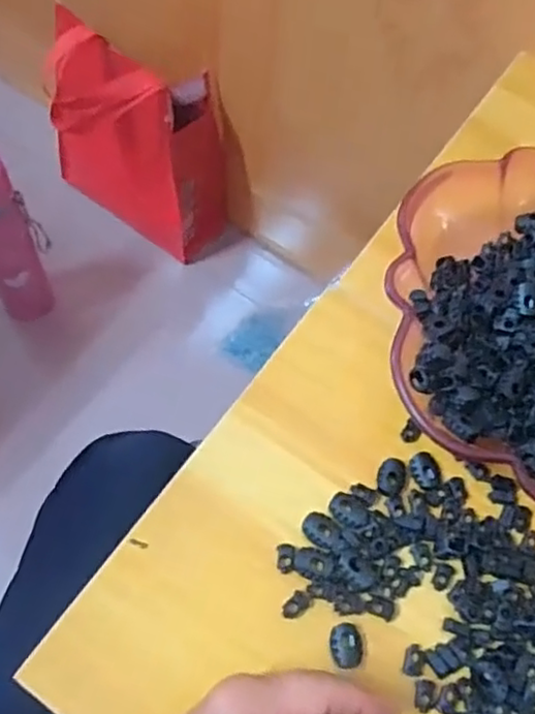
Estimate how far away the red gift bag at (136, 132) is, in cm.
94.9
